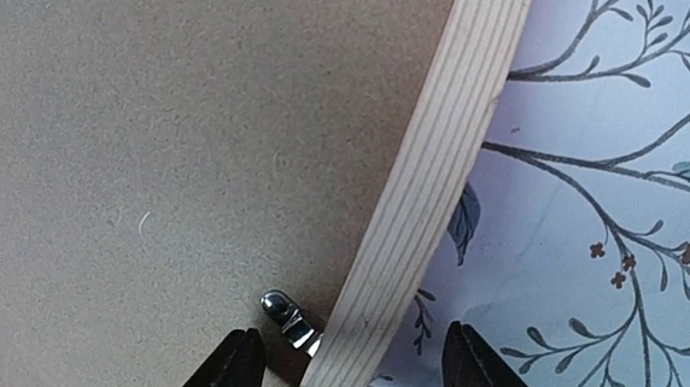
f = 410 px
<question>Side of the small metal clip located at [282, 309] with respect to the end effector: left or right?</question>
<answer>left</answer>
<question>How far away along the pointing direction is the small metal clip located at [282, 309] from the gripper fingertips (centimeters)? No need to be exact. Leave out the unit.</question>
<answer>1</answer>
